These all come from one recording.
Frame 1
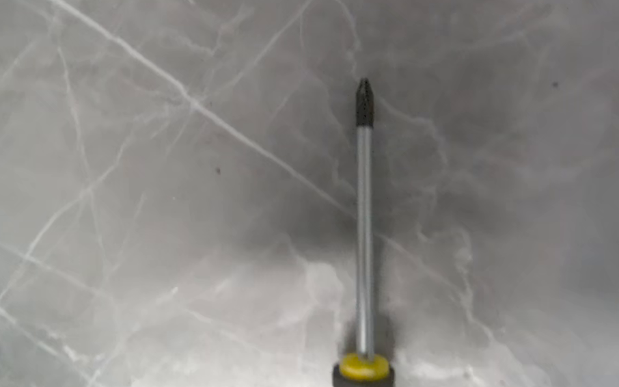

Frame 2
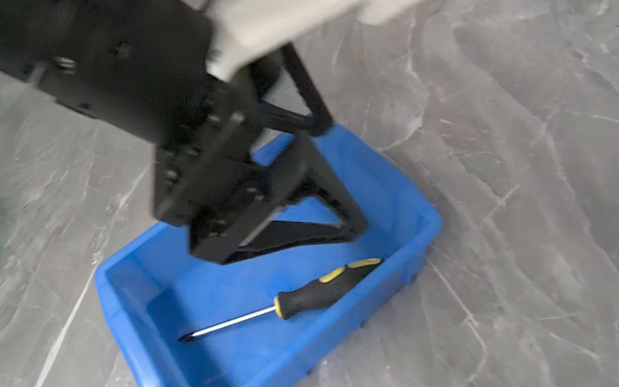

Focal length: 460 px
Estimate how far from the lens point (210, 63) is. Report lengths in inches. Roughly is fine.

8

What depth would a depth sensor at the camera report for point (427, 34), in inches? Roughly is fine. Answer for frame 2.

19

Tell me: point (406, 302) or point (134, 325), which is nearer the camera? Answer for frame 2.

point (134, 325)

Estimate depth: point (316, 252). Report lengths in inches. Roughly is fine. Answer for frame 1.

5

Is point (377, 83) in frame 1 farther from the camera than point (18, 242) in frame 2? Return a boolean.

False

